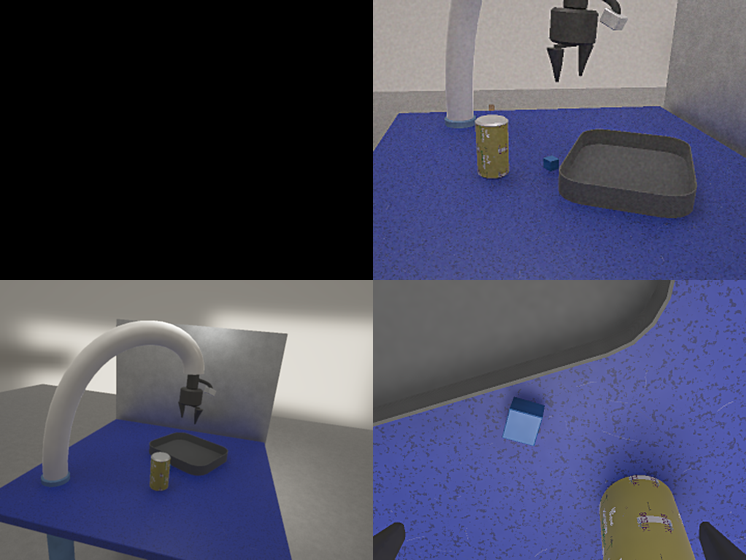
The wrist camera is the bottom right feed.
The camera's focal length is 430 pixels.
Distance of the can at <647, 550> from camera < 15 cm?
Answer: no
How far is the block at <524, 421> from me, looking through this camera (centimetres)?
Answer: It's roughly 31.8 cm from the lens.
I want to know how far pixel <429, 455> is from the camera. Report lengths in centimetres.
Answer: It's 36.1 cm away.
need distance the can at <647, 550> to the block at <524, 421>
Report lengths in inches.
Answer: About 5.0 in, straight-line.
